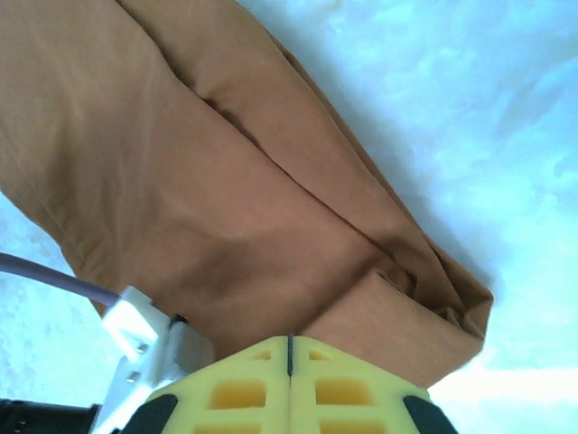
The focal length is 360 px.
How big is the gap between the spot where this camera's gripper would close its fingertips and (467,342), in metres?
0.099

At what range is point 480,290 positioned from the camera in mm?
164

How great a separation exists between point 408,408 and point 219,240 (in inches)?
7.87

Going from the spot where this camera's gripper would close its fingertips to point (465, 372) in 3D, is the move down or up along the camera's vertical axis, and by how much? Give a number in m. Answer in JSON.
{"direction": "down", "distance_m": 0.043}

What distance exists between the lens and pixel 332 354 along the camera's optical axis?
79mm

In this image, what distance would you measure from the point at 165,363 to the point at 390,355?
0.107 m

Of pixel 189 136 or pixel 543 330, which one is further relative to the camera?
pixel 189 136

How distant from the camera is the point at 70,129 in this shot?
0.317 meters

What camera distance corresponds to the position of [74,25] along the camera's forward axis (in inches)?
11.14

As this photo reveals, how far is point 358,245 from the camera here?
0.193m

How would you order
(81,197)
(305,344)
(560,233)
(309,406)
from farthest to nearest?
(81,197) → (560,233) → (305,344) → (309,406)

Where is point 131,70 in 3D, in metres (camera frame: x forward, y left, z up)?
(0.261, 0.117, 0.111)

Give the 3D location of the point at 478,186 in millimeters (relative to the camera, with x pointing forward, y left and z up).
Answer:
(170, -91, 17)

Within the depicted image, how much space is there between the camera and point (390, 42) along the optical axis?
18.5 cm

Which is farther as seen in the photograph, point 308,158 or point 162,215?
point 162,215

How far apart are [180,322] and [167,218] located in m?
0.104

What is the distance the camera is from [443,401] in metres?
0.190

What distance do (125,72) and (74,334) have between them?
0.985 ft

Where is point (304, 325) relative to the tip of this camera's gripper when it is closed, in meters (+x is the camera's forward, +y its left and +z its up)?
(0.123, -0.009, -0.029)

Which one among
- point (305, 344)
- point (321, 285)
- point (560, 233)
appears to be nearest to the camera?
point (305, 344)

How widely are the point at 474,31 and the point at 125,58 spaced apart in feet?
0.758

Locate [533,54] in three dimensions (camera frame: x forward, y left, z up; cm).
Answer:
(15.4, -10.7, 7.3)

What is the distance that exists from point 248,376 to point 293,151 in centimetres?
15.0

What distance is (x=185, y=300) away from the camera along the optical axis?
0.879 ft

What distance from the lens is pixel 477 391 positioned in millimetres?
180

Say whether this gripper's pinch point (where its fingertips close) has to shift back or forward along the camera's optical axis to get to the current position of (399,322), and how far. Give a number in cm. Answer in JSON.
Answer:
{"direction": "forward", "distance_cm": 7.3}

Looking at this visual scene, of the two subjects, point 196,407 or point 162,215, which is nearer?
point 196,407
